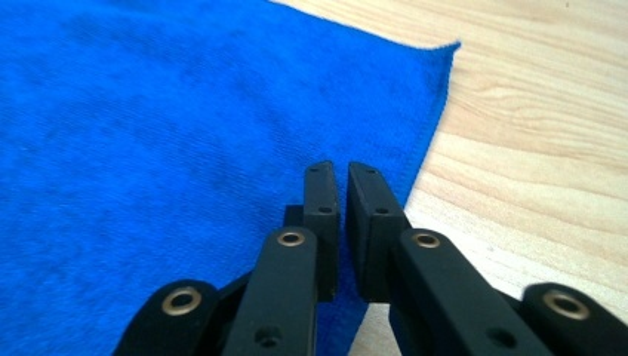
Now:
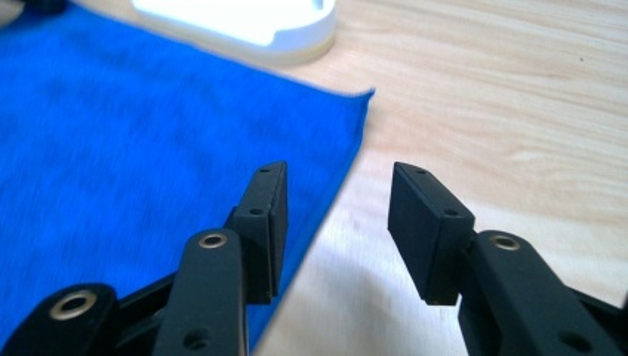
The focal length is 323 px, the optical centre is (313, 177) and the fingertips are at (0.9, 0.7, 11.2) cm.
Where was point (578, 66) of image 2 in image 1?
[562, 10]
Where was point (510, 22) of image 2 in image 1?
out of view
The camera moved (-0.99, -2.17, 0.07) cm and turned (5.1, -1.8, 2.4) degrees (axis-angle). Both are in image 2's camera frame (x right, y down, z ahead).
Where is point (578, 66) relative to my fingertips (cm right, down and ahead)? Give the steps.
Match in image 1: (562, 10)
Lens distortion: small
Without the rotation = (562, 10) rotated by (-5.1, 1.8, -2.4) degrees = (561, 31)
Shift in y = 31 - 66 = -35 px
Pixels from centre = 31 - 177 = -146 px
Depth = (focal length * move down - pixels from centre * move ahead) / shift = (323 * (-2.17) - (-146) * 0.07) / (-35) = (-700.91 - (-10.22)) / (-35) = -690.69 / (-35) = 19.7 cm
Right of the camera ~ 16.3 cm
Down from the camera ~ -6.9 cm
Offset = (right, down, depth) - fingertips = (16.3, -6.9, 19.7) - (0.9, 0.7, 11.2) = (15.4, -7.6, 8.5) cm
Between the fingers? no
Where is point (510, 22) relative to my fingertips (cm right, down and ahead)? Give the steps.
Match in image 1: out of view, so can't triangulate
Depth ~ 22.9 cm
Right of the camera ~ 14.1 cm
Down from the camera ~ -11.1 cm
Offset = (right, down, depth) - fingertips = (14.1, -11.1, 22.9) - (0.9, 0.7, 11.2) = (13.2, -11.8, 11.7) cm
Between the fingers? no
